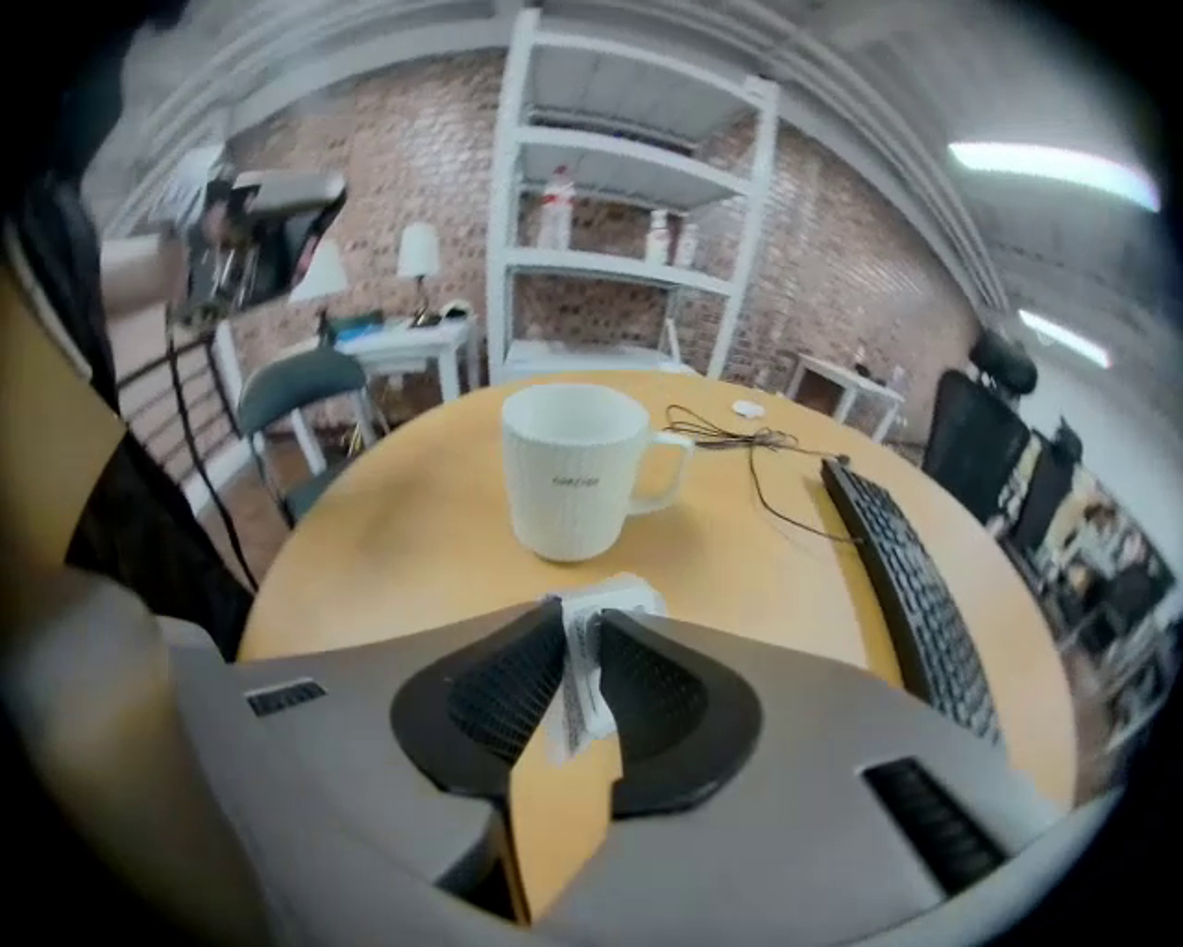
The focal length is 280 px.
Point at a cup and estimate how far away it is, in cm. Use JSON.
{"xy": [557, 498], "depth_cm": 13.8}
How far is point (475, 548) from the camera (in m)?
0.179
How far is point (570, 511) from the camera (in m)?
0.143
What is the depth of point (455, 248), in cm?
116.6
